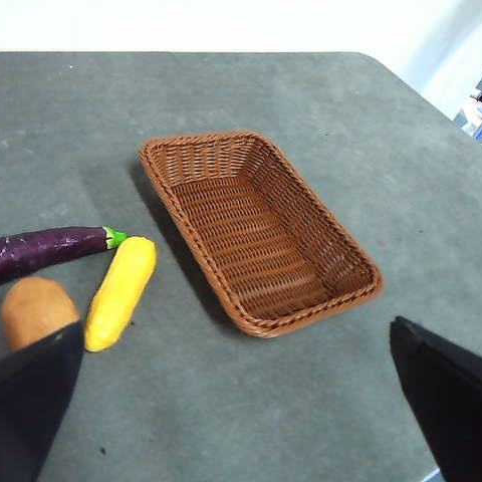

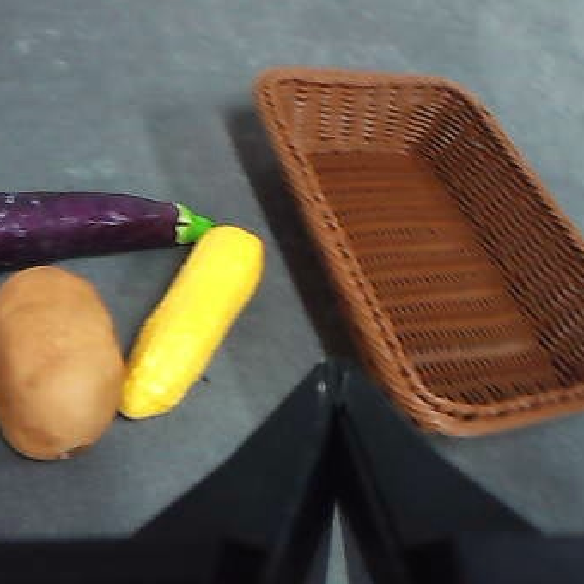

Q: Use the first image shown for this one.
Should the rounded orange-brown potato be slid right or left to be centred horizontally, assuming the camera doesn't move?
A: right
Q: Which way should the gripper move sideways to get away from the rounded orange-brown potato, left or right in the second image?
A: right
